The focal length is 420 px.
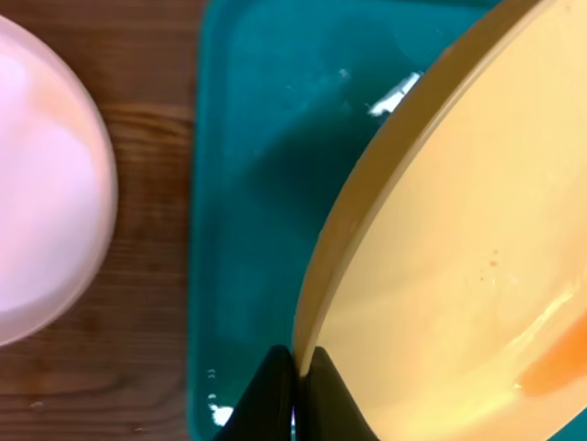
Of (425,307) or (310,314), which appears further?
(425,307)

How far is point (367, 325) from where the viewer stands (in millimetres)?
111

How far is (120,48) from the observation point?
233 mm

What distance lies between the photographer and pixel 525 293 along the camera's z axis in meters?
0.14

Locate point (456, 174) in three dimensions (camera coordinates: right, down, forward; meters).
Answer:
(0.044, -0.012, 0.111)

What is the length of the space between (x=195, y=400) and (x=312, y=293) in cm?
20.4

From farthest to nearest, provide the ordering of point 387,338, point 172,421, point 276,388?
1. point 172,421
2. point 387,338
3. point 276,388

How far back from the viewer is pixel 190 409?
0.26m

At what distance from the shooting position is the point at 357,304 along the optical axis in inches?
4.18

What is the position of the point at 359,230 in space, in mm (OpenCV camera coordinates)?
(12, 2, 78)

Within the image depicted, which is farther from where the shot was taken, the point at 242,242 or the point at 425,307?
the point at 242,242

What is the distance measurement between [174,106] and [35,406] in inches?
7.91

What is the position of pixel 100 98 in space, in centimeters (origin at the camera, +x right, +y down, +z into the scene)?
(-10.9, -6.9, 23.5)

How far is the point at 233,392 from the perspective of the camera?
0.846 feet

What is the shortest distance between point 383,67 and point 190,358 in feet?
0.68

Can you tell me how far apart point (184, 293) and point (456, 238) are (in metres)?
0.18

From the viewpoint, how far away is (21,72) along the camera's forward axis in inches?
8.62

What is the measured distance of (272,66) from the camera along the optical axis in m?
0.24

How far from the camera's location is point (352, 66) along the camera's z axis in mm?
238

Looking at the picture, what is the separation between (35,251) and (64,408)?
9.9cm

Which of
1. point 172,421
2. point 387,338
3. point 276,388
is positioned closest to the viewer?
point 276,388

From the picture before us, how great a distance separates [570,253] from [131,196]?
217 mm

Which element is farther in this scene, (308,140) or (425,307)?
(308,140)
